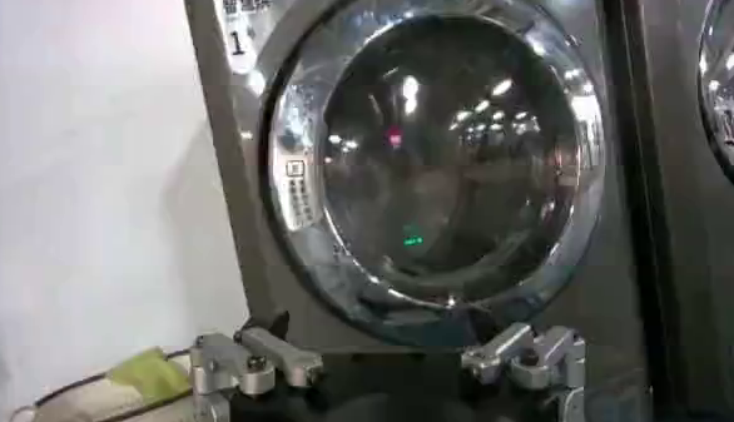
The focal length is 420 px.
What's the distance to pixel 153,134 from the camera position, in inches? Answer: About 49.2 in.
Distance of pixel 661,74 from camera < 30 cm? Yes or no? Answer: no
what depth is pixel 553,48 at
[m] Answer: Roughly 0.630 m.
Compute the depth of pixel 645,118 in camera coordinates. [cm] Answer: Approximately 71.8 cm.
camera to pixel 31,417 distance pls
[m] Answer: The depth is 0.852 m.
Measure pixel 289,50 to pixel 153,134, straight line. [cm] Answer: roughly 86.0 cm
